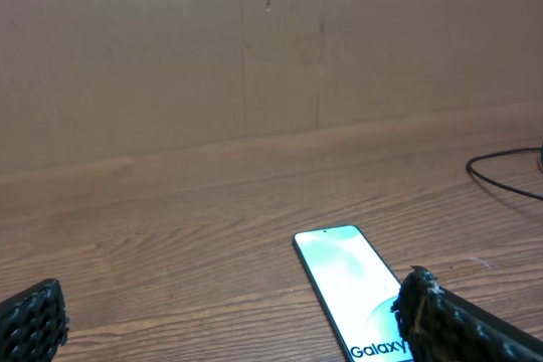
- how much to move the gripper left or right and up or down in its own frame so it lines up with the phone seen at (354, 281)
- Right by 12.1 centimeters, then down by 14.2 centimeters
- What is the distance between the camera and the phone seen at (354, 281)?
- About 30.0 centimeters
